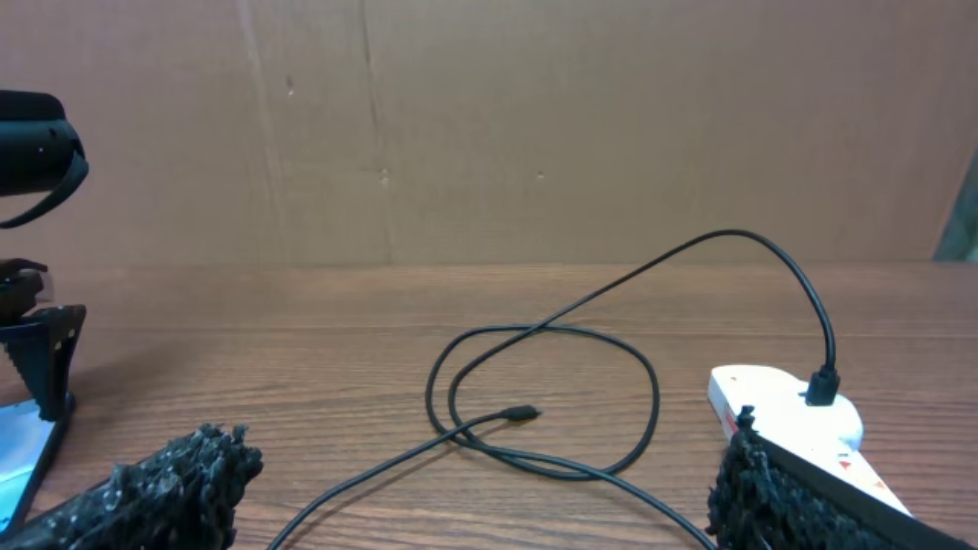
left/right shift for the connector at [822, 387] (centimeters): 19.3 to the right
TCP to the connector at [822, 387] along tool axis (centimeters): 15.9
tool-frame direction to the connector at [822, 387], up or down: down
